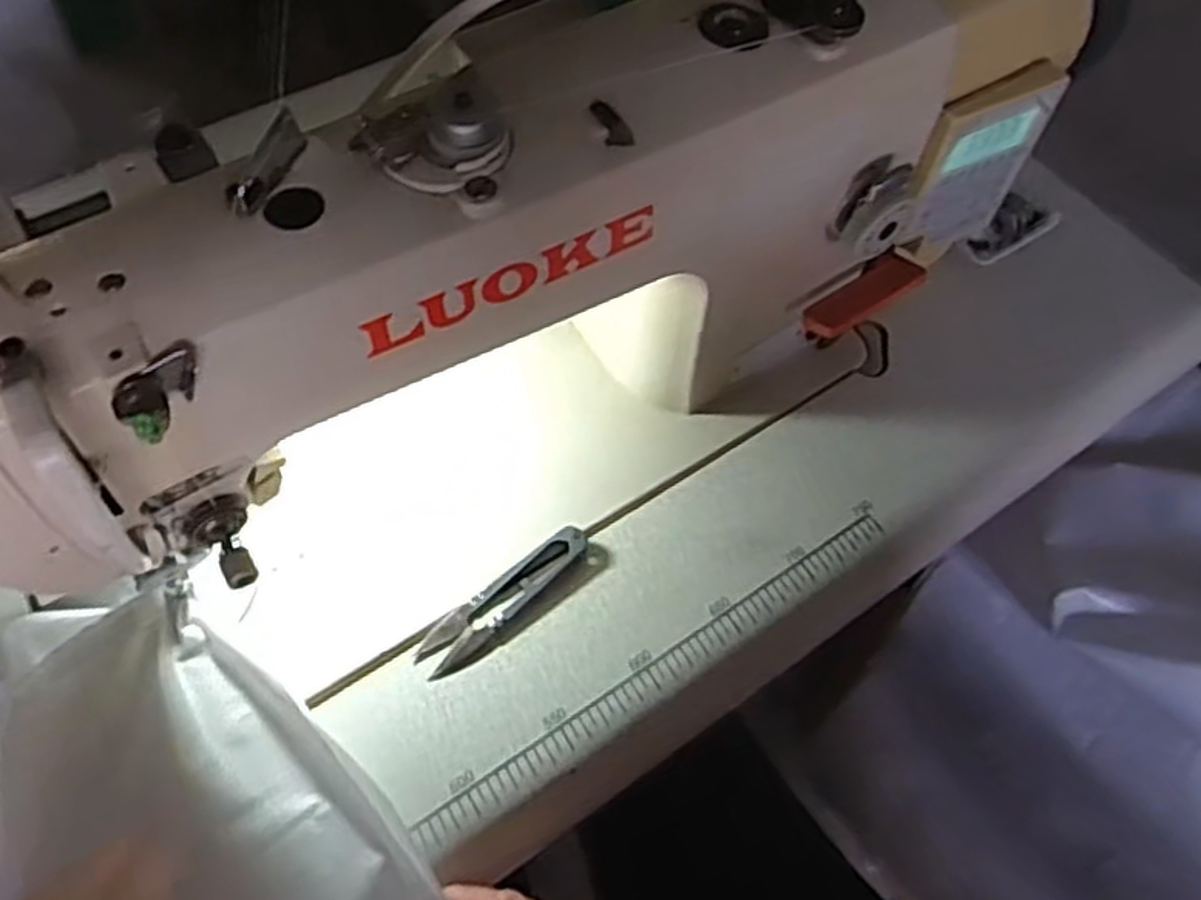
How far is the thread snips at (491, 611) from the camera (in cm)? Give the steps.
Edges: (419, 662), (574, 527)
Real size ≈ 10.5 cm
Size in pixels = √((574 - 419)² + (662 - 527)²) = 206 px
Focal length ≈ 930 px
Distance from the camera = focal length · real size / size in pixels = 930 · 10.5 / 206 = 47.4 cm
